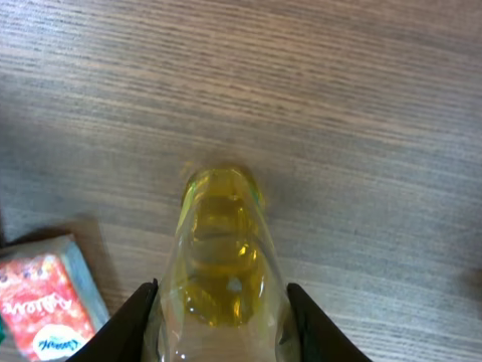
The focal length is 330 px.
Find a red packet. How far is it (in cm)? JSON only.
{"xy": [35, 277], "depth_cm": 18.1}
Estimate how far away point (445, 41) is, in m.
0.165
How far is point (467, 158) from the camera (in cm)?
18.3
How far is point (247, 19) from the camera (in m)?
0.164
